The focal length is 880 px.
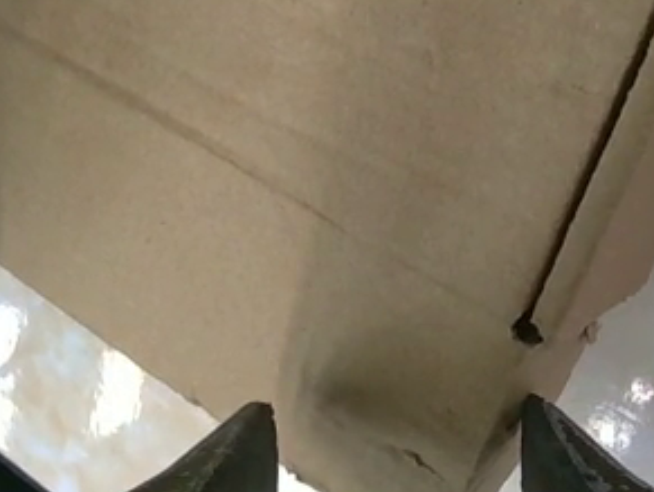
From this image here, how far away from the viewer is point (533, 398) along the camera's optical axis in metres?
0.137

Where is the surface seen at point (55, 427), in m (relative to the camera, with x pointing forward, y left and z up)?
(0.294, 0.088, -0.060)

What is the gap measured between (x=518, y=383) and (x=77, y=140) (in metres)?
0.100

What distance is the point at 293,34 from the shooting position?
5.68 inches

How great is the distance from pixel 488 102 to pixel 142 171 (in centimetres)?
7.3

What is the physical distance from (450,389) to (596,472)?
3.6 cm

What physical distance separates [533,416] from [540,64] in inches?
2.08

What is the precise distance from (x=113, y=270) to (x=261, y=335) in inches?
1.52

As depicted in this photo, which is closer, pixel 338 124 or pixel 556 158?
pixel 556 158

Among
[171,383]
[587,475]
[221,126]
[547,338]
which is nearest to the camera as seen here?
[587,475]

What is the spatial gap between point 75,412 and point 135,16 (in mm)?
161

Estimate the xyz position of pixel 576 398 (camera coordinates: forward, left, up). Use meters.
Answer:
(0.183, -0.053, -0.033)

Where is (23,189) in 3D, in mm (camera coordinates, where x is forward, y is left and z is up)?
(193, 63, 11)

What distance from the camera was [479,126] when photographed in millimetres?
127

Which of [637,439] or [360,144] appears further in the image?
[637,439]

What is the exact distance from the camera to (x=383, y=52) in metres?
0.135

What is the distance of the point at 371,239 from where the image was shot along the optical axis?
0.464 ft

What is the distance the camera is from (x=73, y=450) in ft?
0.954

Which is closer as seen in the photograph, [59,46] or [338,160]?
[338,160]

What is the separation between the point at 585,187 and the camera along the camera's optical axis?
11.9 centimetres

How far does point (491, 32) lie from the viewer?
124 mm

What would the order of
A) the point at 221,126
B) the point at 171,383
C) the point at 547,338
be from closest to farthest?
the point at 547,338 → the point at 221,126 → the point at 171,383

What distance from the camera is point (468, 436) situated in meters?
0.136
